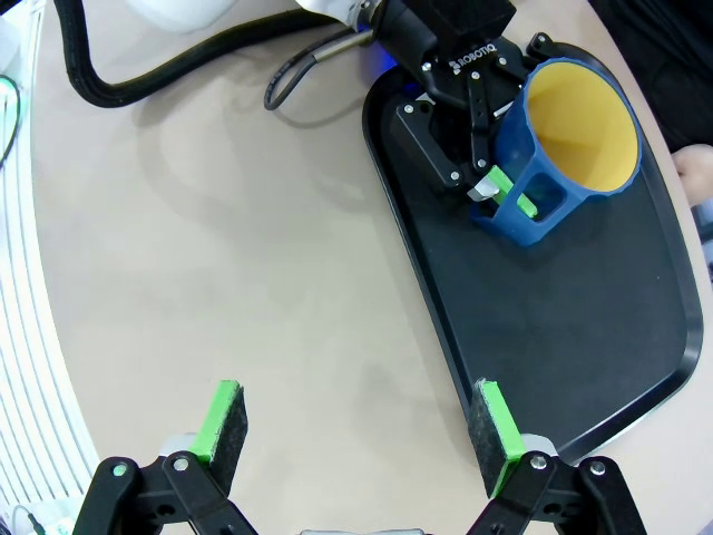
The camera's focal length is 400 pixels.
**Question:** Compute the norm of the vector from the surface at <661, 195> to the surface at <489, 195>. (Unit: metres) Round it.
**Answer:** About 0.22 m.

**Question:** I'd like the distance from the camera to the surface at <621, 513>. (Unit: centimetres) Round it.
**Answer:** About 6 cm.

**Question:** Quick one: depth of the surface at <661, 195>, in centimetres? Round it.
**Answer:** About 30 cm.

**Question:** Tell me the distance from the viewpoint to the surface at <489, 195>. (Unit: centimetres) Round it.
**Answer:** About 23 cm.

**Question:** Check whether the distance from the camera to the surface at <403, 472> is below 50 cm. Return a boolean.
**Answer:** True

